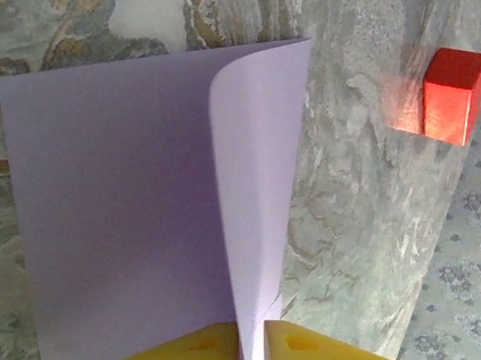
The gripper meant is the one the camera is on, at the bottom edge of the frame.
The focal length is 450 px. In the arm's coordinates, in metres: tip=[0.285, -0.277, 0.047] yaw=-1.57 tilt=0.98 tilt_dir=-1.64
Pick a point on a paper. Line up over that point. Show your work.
Paper: at (124, 210)
Going straight down, the gripper lands at: (146, 289)
Error right in the image ≈ -0.002 m
Error up in the image ≈ 0.024 m
Image right, in the arm's axes = (cos(yaw), sin(yaw)) = (cos(-1.57), sin(-1.57)) = (0.001, -1.000)
Image up, in the arm's axes = (-sin(yaw), cos(yaw)) = (1.000, 0.001)
Move = error right * image right + error up * image up = -0.002 * (0.001, -1.000) + 0.024 * (1.000, 0.001) = (0.024, 0.002) m
Goal = tip + move = (0.285, -0.277) + (0.024, 0.002) = (0.309, -0.275) m
Distance to move = sqrt(0.024^2 + 0.002^2) = 0.024 m
Lined up already (within 0.02 m)? 0.024 >= 0.02, so no
